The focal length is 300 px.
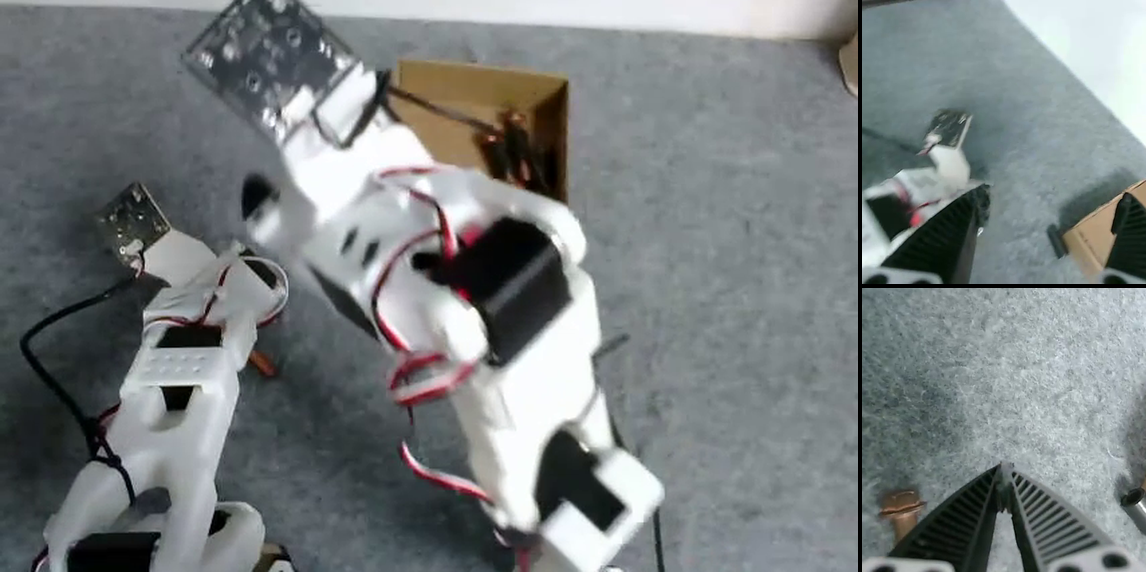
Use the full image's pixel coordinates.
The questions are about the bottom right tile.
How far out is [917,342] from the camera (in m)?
0.17

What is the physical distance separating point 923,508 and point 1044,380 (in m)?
0.11

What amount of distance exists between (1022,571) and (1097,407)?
116 mm

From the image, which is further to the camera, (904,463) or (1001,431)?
(1001,431)

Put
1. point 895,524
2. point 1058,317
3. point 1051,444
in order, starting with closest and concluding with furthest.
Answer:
point 895,524, point 1051,444, point 1058,317

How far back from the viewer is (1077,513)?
0.09m

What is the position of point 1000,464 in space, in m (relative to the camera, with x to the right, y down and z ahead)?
(-0.002, 0.015, 0.130)

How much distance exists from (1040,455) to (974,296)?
106 mm

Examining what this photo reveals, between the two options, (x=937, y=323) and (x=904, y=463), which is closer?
(x=904, y=463)

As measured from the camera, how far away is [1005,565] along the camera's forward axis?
15.7cm

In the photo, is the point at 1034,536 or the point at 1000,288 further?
the point at 1000,288

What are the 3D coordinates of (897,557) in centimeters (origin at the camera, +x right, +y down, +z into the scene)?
(-2.8, 3.3, 7.9)

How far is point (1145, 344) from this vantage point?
0.788 ft

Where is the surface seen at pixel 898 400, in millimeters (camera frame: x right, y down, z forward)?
(-53, -15, 154)

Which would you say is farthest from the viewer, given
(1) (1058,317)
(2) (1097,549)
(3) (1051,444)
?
(1) (1058,317)

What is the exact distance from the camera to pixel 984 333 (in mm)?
182

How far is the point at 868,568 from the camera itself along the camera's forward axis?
0.07 meters

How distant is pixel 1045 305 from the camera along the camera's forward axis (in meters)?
0.21

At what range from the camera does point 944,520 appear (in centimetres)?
9.5

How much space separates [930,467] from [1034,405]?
7.3cm

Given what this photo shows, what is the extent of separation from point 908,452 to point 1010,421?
60mm

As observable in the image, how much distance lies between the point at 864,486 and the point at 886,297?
0.10 meters

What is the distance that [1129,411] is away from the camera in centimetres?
21.7
